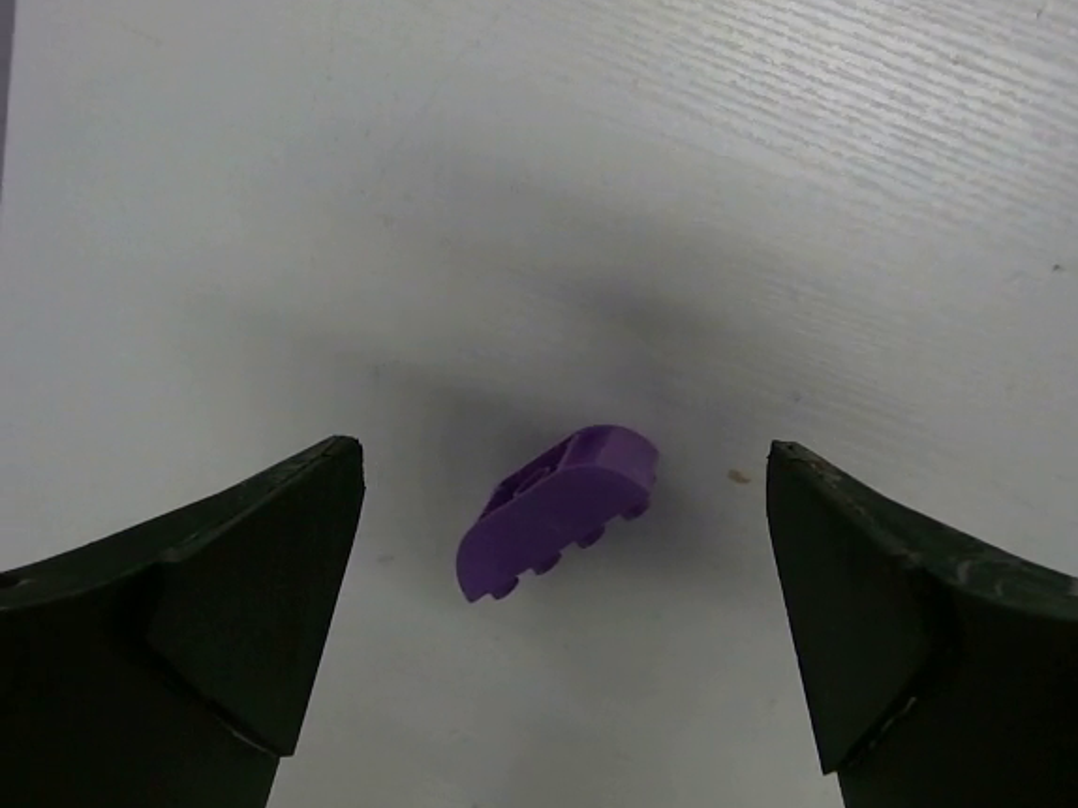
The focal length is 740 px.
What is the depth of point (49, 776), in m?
0.068
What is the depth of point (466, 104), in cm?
20.4
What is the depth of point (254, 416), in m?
0.242
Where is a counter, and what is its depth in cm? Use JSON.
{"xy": [846, 104], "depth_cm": 18.8}
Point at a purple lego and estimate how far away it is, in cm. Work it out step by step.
Location: (560, 513)
Edges: (456, 565), (654, 445)
Size in the image = √((654 − 456)² + (565 − 445)²) = 232 px
Actual size ≈ 6.6 cm
Distance = focal length × actual size / size in the image = 740 × 6.6 / 232 = 21.1 cm
